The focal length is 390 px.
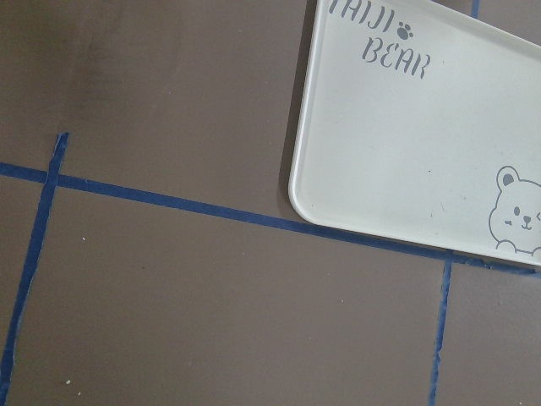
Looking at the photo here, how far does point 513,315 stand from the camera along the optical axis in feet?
1.509

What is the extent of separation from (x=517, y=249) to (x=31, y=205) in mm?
510

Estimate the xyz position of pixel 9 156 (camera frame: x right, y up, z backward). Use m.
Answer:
(-0.208, 0.039, -0.312)

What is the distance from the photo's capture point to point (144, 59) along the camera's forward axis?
1.141 ft

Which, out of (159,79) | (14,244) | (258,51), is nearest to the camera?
(14,244)

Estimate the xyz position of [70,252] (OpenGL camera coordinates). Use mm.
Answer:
(-164, -39, -322)

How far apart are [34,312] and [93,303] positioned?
0.144ft

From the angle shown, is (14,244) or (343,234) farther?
(343,234)

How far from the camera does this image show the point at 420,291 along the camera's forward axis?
0.423 m

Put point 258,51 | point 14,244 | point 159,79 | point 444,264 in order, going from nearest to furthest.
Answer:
point 14,244, point 159,79, point 258,51, point 444,264

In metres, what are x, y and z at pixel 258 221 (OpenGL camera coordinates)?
(-0.012, -0.015, -0.371)

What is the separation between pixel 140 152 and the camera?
343 millimetres

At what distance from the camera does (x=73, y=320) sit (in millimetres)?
320

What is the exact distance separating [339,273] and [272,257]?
7.3 cm

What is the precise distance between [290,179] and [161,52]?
163mm

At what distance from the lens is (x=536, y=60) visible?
1.602 feet

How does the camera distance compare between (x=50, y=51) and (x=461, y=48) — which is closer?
(x=50, y=51)

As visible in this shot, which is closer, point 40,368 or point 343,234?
point 40,368

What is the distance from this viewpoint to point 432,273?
0.428 m

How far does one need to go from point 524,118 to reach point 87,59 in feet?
1.599

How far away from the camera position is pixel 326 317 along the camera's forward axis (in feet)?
1.271

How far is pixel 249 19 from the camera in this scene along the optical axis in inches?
14.95

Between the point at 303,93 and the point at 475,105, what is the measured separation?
21.6 centimetres
